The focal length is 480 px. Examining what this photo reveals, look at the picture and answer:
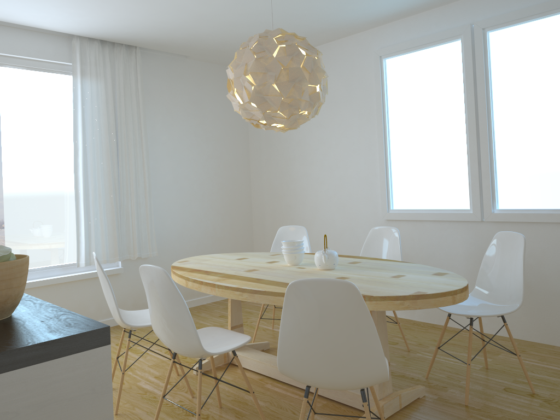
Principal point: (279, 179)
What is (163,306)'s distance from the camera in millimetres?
2266

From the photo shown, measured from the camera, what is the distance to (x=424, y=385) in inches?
115

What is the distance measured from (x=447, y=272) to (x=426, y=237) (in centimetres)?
160

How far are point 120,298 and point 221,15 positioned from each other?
110 inches

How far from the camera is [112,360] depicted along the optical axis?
3642mm

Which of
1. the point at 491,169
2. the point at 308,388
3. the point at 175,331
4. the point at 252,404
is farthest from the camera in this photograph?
the point at 491,169

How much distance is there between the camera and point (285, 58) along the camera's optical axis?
2.76m

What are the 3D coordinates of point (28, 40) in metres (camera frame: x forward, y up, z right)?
(4.19, 1.20, -2.17)

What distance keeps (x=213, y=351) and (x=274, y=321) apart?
223 centimetres

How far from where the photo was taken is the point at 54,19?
13.0ft

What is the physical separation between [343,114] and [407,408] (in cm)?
292

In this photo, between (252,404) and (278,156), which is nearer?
(252,404)

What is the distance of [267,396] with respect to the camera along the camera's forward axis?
9.43ft

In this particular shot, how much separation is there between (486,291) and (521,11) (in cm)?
208

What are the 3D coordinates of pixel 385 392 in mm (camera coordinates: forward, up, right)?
(2585, -1140, 562)

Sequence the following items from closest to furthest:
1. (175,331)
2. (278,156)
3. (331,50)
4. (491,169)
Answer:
1. (175,331)
2. (491,169)
3. (331,50)
4. (278,156)

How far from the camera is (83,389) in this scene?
101 centimetres

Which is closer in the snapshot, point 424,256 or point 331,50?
point 424,256

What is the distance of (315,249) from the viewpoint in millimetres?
5156

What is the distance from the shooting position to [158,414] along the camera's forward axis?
8.05 ft

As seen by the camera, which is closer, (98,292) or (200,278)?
(200,278)

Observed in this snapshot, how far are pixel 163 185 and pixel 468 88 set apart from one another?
3065 millimetres

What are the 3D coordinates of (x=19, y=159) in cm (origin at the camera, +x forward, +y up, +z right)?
(418, 17, -224)
